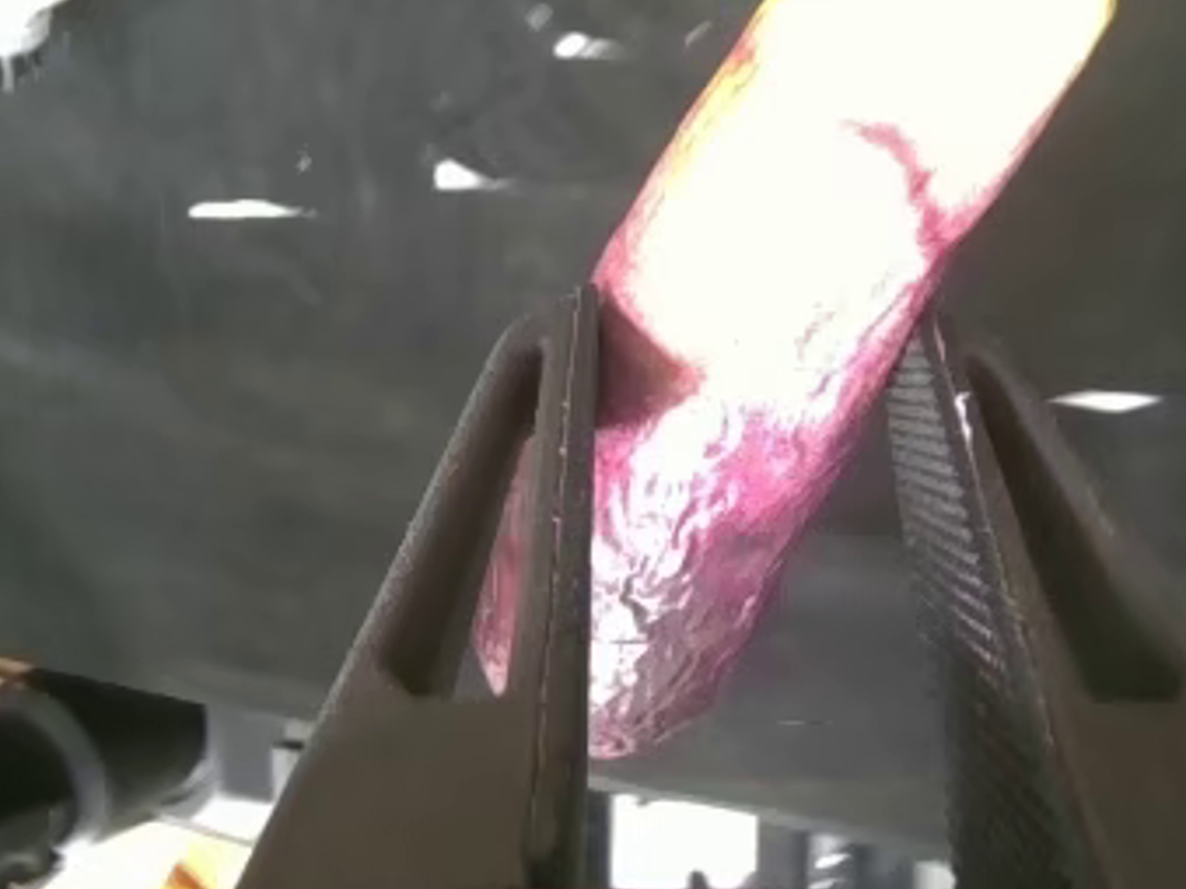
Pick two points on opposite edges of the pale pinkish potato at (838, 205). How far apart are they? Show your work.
Physical size ~ 3.0 cm
Edges: (689, 119), (941, 264)
Apparent size = sqrt((941 - 689)**2 + (264 - 119)**2) = 291 px
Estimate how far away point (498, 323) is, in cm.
27.4
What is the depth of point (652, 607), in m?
0.14
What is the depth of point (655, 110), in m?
0.23
